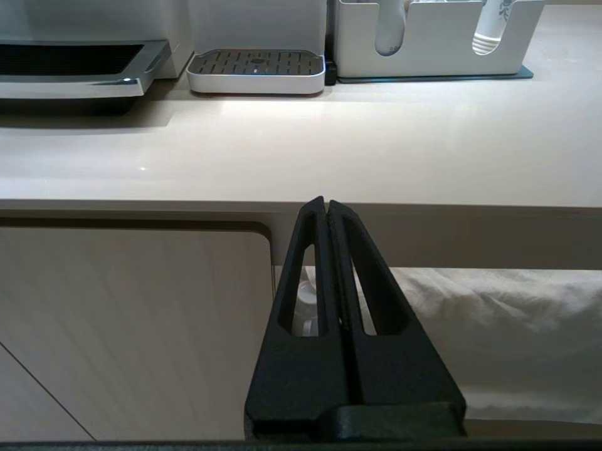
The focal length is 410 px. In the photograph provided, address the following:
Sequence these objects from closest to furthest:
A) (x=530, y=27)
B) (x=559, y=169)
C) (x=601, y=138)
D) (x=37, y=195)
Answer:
1. (x=37, y=195)
2. (x=559, y=169)
3. (x=601, y=138)
4. (x=530, y=27)

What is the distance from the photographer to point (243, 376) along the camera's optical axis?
643 mm

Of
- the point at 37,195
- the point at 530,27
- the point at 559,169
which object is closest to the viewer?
the point at 37,195

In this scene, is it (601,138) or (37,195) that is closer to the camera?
(37,195)

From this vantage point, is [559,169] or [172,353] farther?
[172,353]

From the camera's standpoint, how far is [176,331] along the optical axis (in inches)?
21.66

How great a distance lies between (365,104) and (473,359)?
519mm

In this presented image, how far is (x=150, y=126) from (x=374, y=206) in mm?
298

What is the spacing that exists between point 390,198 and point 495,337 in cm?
48.5

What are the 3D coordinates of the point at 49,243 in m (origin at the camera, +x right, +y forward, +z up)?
(-0.274, 0.434, -0.019)

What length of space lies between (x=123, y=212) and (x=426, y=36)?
46.1 cm

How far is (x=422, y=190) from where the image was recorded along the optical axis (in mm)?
414

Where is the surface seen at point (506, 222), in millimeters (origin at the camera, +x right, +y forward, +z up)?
(206, 412, 3)

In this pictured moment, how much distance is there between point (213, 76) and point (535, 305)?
65.5 centimetres

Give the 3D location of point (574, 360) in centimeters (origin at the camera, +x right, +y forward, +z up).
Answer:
(50.0, 74.6, -24.7)

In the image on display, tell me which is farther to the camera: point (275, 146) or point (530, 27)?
point (530, 27)

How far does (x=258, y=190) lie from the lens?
0.411 meters

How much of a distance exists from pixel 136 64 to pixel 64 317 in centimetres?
34.6

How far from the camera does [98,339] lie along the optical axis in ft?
1.883

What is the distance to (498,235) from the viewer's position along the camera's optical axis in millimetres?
425

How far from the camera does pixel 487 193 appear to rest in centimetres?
41.2

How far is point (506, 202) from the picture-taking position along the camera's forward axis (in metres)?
0.402

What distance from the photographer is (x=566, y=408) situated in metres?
0.758
